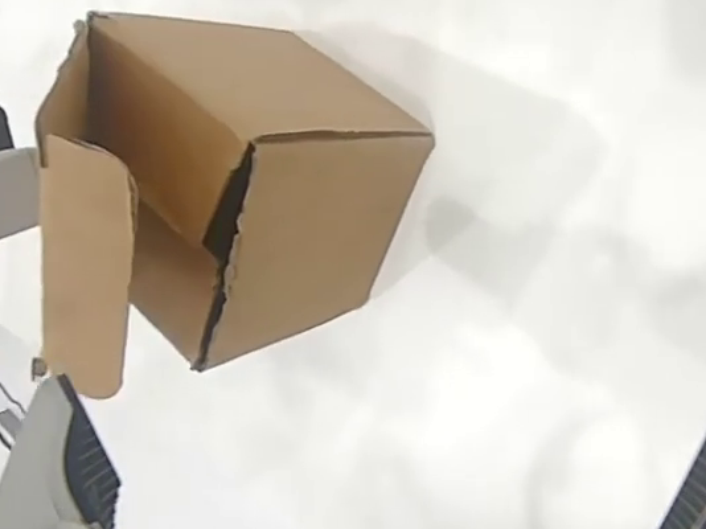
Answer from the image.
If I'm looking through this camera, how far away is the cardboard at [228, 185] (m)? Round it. 0.16
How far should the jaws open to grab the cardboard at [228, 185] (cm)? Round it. 12
